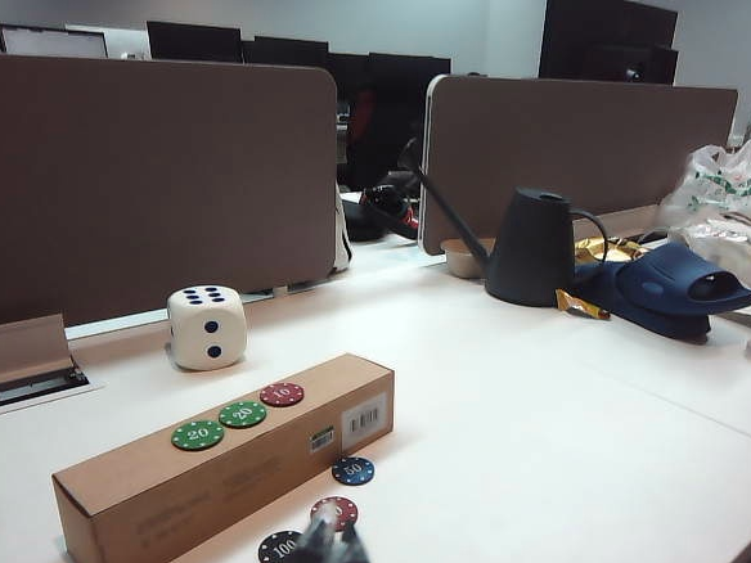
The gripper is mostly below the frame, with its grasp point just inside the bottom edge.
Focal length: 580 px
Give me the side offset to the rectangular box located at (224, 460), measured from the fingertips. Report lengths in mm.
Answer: That's 116 millimetres left.
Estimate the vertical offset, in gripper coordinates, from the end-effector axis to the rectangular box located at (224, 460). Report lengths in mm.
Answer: It's 233 millimetres down.
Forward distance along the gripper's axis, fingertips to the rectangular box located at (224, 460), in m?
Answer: 0.264 metres.
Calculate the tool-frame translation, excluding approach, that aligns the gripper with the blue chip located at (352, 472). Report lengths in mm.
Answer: It's 25 millimetres left and 302 millimetres down in the gripper's frame.
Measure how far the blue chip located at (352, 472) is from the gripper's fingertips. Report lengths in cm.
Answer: I estimate 44.2 centimetres.
